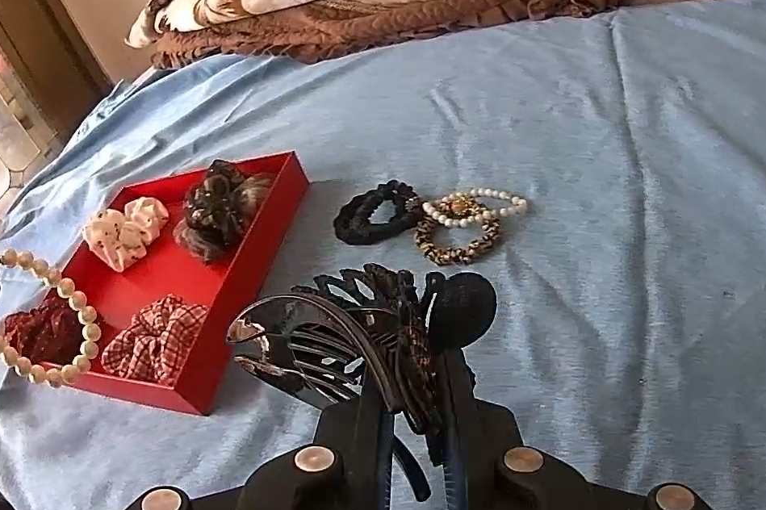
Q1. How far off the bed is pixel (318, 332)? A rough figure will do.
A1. 128 mm

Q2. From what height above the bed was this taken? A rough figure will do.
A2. 228 mm

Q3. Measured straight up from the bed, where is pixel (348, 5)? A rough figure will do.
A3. 63 mm

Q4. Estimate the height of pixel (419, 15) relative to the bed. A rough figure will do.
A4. 30 mm

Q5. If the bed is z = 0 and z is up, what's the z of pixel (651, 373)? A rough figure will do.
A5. 0 mm

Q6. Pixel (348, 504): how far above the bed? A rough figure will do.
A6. 153 mm

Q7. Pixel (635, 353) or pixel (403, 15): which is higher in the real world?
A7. Pixel (403, 15)

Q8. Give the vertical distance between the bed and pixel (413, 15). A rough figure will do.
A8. 32 mm

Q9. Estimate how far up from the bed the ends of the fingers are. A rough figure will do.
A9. 118 mm

